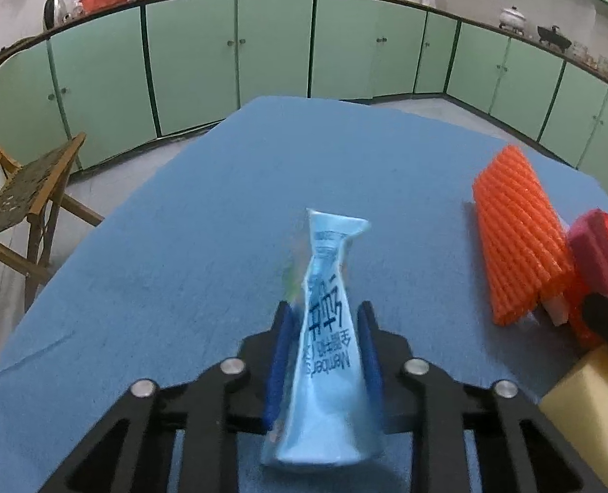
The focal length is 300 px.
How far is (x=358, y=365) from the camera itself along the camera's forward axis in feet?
0.292

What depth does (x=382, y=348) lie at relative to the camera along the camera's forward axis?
0.088 m

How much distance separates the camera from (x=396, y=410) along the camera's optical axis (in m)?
0.065

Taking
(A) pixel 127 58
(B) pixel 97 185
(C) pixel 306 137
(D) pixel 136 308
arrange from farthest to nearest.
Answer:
1. (B) pixel 97 185
2. (A) pixel 127 58
3. (C) pixel 306 137
4. (D) pixel 136 308

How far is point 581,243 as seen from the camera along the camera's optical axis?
0.100 m

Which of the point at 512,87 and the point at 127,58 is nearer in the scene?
the point at 127,58

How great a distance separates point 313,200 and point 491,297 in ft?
0.489

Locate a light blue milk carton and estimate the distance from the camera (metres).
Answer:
[326,334], 0.099 metres

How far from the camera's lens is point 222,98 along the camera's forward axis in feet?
4.506

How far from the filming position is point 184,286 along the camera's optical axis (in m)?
0.173

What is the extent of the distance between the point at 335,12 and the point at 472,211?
1.650 m

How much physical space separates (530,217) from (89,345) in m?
0.273

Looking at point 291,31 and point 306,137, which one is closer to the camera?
point 306,137

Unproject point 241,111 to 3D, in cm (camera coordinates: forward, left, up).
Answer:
(37.0, 8.8, 18.1)

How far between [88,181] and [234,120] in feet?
4.319

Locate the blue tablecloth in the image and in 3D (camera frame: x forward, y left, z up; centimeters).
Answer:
[207, 231], at (20.7, 7.0, 1.1)

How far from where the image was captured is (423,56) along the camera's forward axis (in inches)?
69.87

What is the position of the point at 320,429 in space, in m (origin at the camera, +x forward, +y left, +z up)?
(0.078, -0.004, -0.055)

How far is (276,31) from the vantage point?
1.241 meters
